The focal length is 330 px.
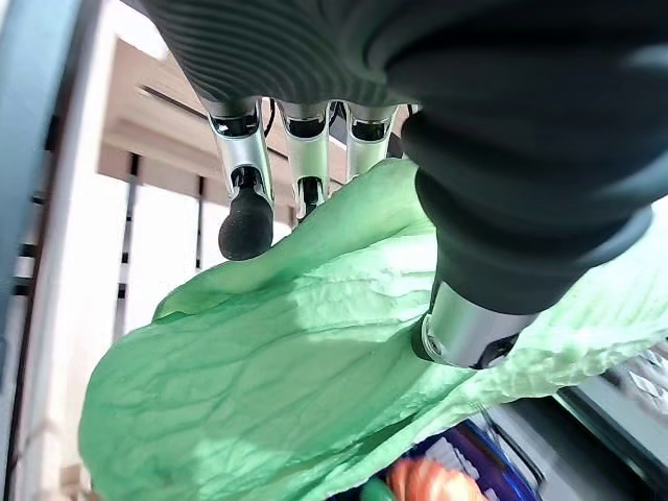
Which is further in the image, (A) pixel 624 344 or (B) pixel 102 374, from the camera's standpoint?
(A) pixel 624 344

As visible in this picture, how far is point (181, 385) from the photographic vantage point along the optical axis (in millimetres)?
106

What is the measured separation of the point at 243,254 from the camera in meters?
0.12

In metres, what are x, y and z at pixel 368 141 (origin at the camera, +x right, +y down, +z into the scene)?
(0.012, -0.050, 0.127)

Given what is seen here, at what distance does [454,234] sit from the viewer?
0.06 m

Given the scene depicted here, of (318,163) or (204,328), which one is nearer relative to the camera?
(204,328)

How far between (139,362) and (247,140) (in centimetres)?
8.5

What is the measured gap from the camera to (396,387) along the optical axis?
113 millimetres

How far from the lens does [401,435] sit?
0.381 ft

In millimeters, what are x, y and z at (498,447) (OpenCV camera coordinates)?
(319, 353, 659)

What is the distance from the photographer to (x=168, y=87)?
0.29 metres

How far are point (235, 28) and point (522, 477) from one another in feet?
2.66

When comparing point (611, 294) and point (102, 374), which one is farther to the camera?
point (611, 294)

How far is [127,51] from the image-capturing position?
0.23 m

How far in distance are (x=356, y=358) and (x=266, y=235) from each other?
0.06 meters

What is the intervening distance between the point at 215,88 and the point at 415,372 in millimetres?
106

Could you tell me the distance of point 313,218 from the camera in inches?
4.68

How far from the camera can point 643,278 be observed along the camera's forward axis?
0.13m

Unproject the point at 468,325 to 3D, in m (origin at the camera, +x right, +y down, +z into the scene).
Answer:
(0.032, 0.013, 0.081)

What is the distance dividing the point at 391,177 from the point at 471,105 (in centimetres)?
7.2

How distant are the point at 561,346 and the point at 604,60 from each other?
0.12 m
